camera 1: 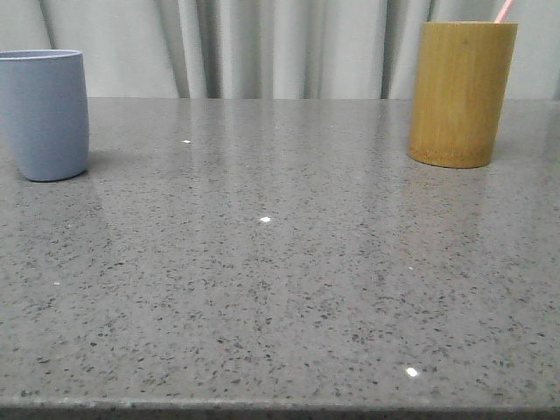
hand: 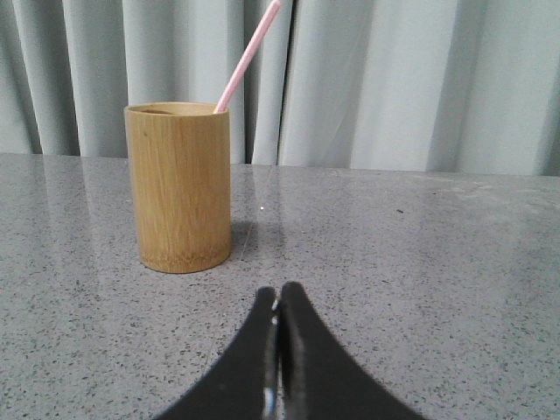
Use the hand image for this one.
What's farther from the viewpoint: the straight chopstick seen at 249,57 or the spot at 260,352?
The straight chopstick seen at 249,57.
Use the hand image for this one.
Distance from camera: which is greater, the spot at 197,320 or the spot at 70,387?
The spot at 197,320.
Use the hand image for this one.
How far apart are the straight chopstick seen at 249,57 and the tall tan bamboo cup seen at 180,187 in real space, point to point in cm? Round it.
About 12 cm.
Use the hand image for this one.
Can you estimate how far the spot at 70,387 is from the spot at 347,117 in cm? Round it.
About 57 cm.
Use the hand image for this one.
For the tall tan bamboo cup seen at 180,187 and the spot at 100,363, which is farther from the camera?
The tall tan bamboo cup seen at 180,187.
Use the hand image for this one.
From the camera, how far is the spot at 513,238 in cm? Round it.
About 44 cm.
